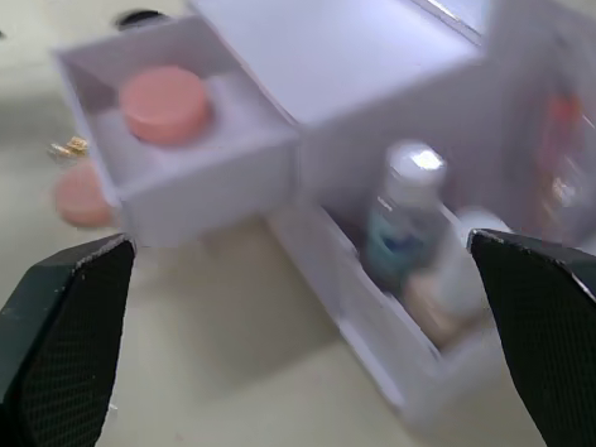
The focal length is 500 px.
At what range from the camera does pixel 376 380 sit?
0.922 feet

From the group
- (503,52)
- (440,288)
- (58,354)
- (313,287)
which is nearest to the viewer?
(58,354)

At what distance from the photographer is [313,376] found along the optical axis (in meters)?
0.289

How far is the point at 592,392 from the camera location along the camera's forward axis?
70mm

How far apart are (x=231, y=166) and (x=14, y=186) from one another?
8.89 inches

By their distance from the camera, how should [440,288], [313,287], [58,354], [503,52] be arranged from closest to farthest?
1. [58,354]
2. [440,288]
3. [503,52]
4. [313,287]

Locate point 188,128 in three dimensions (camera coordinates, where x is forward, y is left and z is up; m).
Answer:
(0.294, 0.066, 0.058)

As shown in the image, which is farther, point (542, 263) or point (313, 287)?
point (313, 287)

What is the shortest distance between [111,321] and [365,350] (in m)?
0.221

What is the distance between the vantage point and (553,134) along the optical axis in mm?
296

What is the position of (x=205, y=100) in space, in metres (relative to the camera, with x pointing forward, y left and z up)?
(0.300, 0.057, 0.076)

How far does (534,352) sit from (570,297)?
1.4 centimetres

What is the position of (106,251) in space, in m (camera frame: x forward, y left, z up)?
(0.084, 0.033, -0.005)

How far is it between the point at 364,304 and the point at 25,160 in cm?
29.6

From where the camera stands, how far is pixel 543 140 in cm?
29.8

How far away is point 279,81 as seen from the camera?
26.9 cm

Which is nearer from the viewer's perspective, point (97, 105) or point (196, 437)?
point (196, 437)

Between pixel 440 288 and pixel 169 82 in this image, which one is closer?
pixel 440 288

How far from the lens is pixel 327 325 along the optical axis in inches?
12.17

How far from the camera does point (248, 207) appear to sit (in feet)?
0.895

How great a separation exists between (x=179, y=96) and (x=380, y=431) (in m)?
0.224

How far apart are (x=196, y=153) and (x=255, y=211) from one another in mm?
52

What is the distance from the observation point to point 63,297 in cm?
6.6
